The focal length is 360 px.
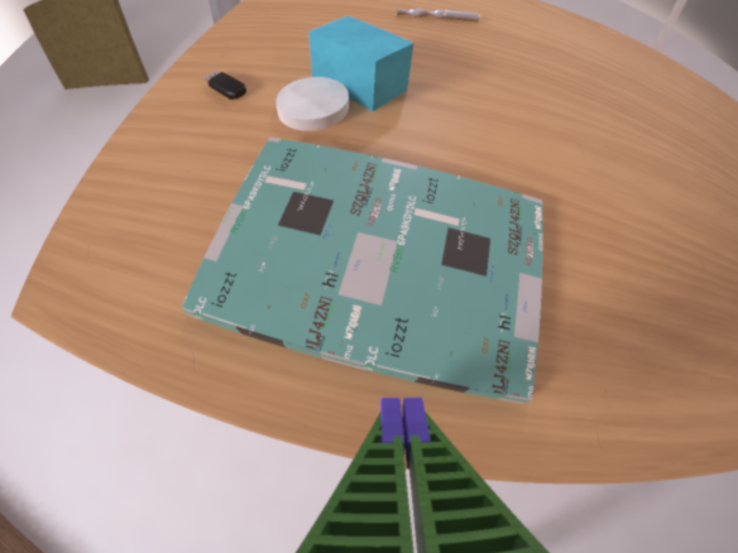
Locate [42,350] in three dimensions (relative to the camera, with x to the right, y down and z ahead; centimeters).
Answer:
(-116.8, 27.0, 91.5)

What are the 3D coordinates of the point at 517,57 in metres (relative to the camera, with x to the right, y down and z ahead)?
(0.157, -0.234, 0.317)

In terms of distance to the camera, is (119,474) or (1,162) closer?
(119,474)

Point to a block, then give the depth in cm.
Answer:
[362,59], 22.6 cm

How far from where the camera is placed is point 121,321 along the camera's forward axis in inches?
7.26

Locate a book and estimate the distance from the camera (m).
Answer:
(381,269), 0.191 m

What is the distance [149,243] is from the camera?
207mm

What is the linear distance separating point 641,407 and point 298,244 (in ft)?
0.752

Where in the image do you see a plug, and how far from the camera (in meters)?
(226, 85), 0.261 meters

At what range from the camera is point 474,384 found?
6.54 inches

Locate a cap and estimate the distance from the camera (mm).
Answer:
(312, 104), 248 mm

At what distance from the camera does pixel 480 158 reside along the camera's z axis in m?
0.245

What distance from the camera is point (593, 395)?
175 millimetres

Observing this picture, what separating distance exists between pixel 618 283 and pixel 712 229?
0.545ft

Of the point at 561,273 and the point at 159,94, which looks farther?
the point at 159,94

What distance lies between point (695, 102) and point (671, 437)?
19.48 inches

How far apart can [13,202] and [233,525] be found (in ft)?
5.929

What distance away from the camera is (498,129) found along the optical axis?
26.1cm

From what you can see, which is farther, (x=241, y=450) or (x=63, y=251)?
(x=241, y=450)

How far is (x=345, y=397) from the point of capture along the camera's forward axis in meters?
0.174

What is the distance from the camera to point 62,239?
0.207 m
